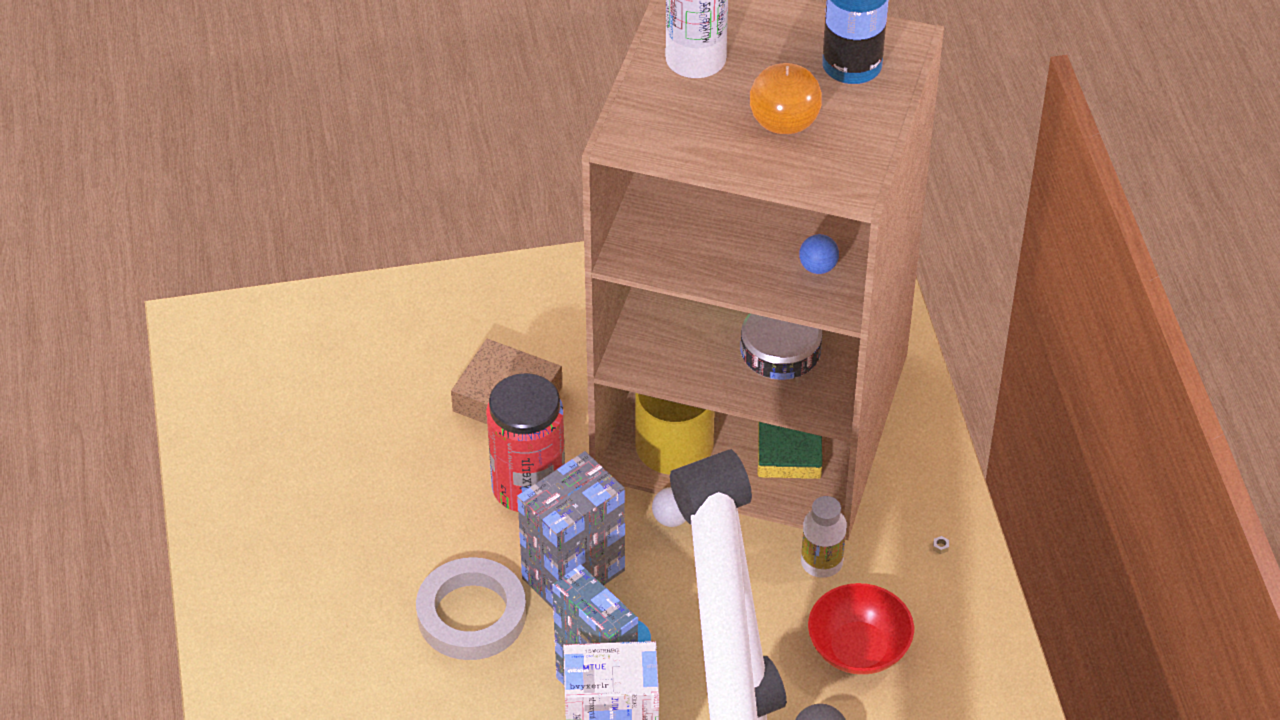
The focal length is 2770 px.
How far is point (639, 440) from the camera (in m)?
3.02
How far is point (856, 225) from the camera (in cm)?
281.9
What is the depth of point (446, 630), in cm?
287.7
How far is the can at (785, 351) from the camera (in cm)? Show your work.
Physical size ~ 8.2 cm
Edge pixels: (741, 341), (818, 359)
Apparent size = sqrt((818 - 741)**2 + (359 - 341)**2) = 79 px
Depth = focal length * physical size / apparent size = 2770 * 8.2 / 79 = 287.5 cm
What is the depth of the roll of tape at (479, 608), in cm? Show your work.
Physical size ~ 11.4 cm
Edge pixels: (416, 608), (525, 608)
Apparent size = 525 - 416 = 109 px
Depth = focal length * physical size / apparent size = 2770 * 11.4 / 109 = 289.7 cm
